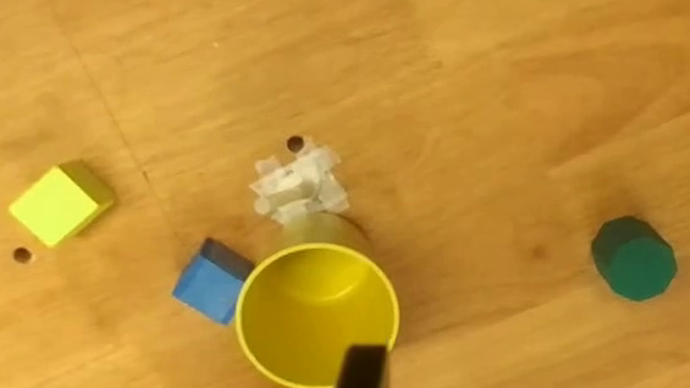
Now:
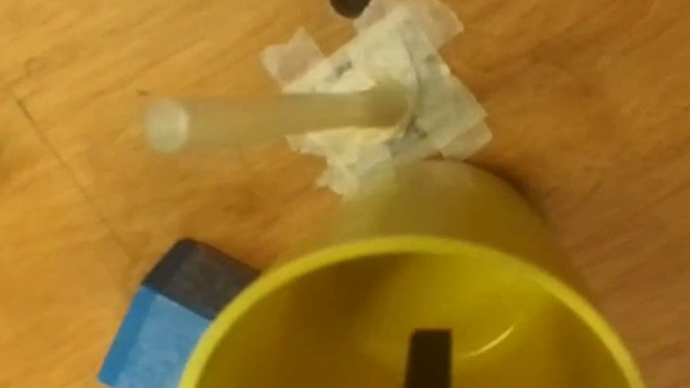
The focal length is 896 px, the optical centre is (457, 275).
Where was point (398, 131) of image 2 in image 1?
[310, 200]
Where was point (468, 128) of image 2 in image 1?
[339, 201]
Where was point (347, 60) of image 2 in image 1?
[291, 169]
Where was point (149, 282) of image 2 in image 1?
[201, 254]
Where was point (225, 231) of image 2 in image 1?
[227, 235]
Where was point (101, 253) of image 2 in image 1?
[168, 240]
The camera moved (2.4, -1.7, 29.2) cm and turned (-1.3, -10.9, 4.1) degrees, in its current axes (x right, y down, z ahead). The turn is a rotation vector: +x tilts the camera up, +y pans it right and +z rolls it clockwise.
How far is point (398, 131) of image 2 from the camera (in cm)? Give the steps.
Same point in image 1: (310, 200)
Lens distortion: small
With the camera's turn undone = (310, 200) rotated by (1.3, 10.9, -4.1) degrees = (476, 185)
Parallax in x = 476 - 398 = 78 px
Pixels from centre = 476 - 457 = 19 px
Depth = (focal length * move right - pixels from centre * move ahead) / parallax = (896 * 2.4 - 19 * 29.2) / 78 = (2150.4 - 554.8) / 78 = 1595.6 / 78 = 20.5 cm
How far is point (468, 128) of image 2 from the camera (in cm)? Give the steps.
Same point in image 1: (339, 201)
Lens distortion: small
With the camera's turn undone = (339, 201) rotated by (1.3, 10.9, -4.1) degrees = (504, 184)
Parallax in y = 184 - 128 = 56 px
Pixels from centre = 184 - 275 = -91 px
Depth = (focal length * move down - pixels from centre * move ahead) / parallax = (896 * (-1.7) - (-91) * 29.2) / 56 = (-1523.2 - (-2657.2)) / 56 = 1134 / 56 = 20.2 cm
